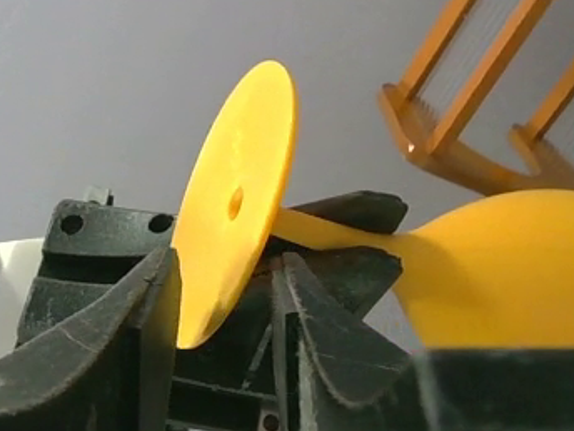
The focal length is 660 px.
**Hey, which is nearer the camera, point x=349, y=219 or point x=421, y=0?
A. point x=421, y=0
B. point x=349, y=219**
B. point x=349, y=219

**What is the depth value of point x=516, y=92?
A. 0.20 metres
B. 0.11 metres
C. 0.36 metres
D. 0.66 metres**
D. 0.66 metres

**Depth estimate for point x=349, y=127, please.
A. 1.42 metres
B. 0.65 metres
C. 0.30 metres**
B. 0.65 metres

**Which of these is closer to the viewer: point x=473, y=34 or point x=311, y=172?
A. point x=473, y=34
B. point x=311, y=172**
A. point x=473, y=34

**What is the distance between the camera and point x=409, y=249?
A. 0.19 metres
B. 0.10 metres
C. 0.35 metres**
A. 0.19 metres

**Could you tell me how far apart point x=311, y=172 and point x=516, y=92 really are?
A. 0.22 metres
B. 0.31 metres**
A. 0.22 metres

